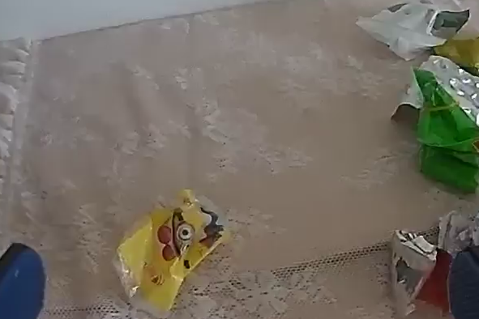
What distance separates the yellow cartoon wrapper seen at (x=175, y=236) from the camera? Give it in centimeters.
29.5 centimeters

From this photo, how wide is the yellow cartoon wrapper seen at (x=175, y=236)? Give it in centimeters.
4.4 centimeters

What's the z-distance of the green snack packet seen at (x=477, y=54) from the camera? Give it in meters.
0.425 meters

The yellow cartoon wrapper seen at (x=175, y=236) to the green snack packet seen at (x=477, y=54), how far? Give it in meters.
0.318 meters

